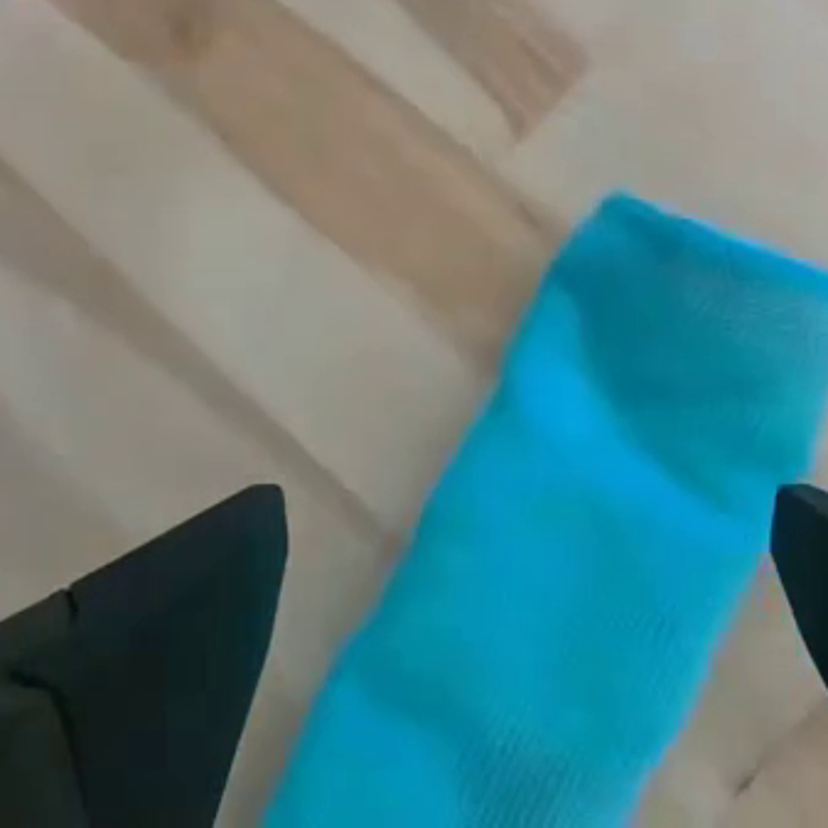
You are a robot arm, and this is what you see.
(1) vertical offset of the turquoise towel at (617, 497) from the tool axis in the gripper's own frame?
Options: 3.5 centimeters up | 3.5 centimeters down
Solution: 3.5 centimeters down
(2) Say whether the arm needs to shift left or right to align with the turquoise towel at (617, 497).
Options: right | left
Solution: right
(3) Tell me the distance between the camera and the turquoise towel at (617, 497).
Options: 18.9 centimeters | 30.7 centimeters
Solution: 18.9 centimeters
